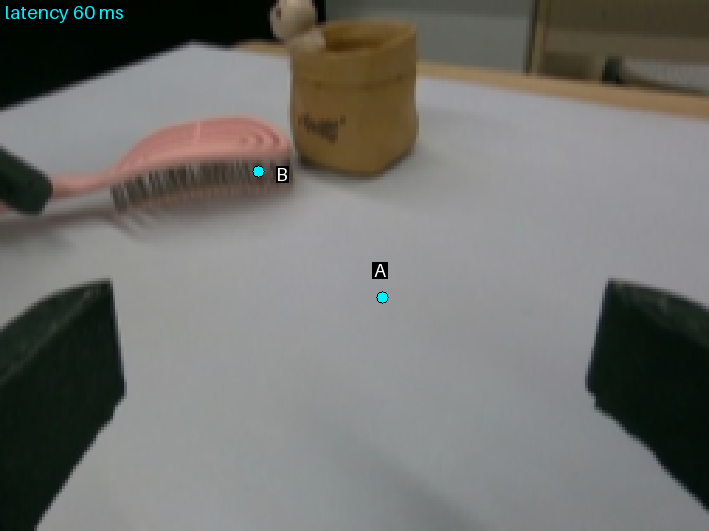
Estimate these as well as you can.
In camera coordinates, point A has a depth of 21.8 centimeters.
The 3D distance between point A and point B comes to 13.8 centimeters.
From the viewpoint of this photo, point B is 30.7 centimeters away.
